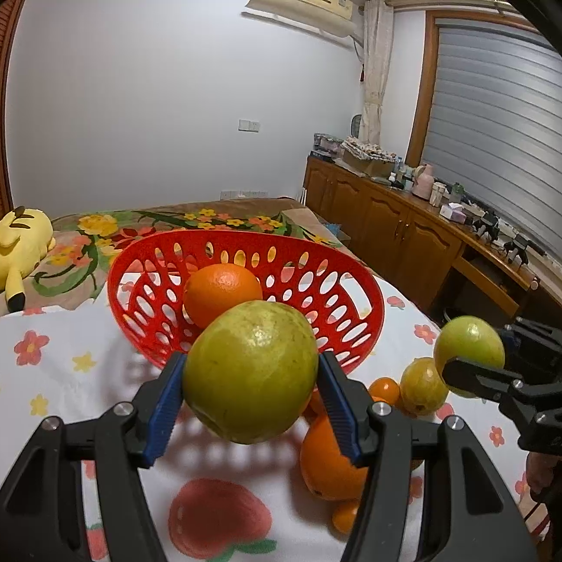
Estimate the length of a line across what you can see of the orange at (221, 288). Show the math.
True size ≈ 7.9 cm
Edges: (184, 307), (252, 273)
Apparent size = √((252 - 184)² + (307 - 273)²) = 76 px
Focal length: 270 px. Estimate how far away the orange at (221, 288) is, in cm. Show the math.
Depth = focal length × true size / apparent size = 270 × 7.9 / 76 = 28.1 cm
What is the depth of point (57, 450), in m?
0.050
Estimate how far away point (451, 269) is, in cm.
112.6
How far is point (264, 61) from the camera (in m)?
1.491
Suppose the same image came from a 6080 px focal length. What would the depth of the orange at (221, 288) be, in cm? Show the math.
Depth = focal length × true size / apparent size = 6080 × 7.9 / 76 = 632.0 cm
